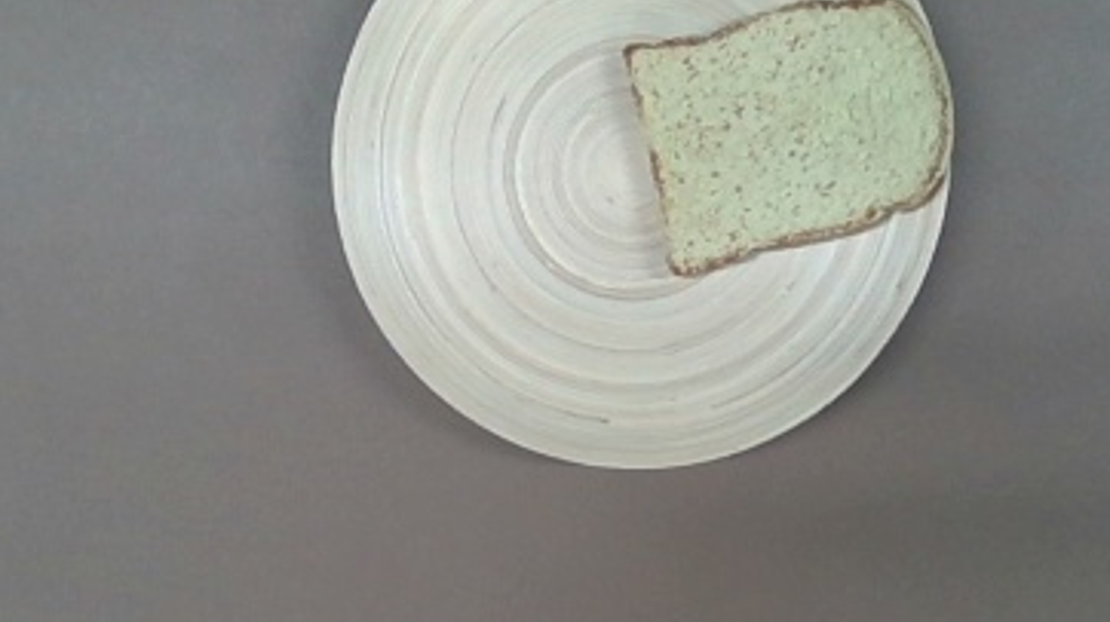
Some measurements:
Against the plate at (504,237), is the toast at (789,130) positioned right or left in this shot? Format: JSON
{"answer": "right"}
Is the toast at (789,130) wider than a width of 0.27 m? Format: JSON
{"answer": false}
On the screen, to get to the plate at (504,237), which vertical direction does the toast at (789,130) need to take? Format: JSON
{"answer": "down"}
